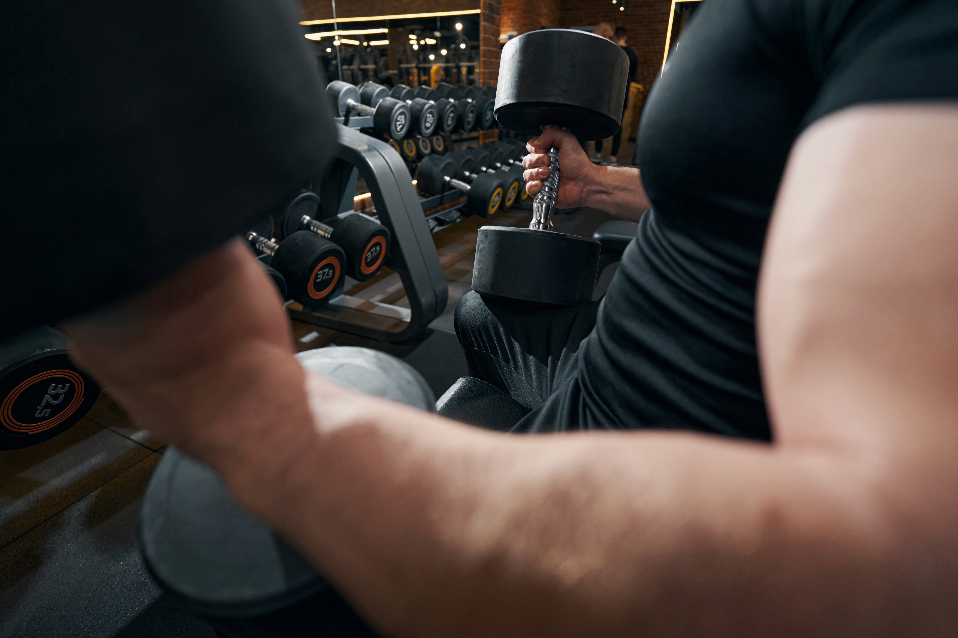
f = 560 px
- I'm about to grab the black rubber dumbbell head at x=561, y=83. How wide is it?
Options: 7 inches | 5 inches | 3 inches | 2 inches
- 7 inches
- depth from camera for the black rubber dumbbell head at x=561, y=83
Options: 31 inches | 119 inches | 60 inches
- 31 inches
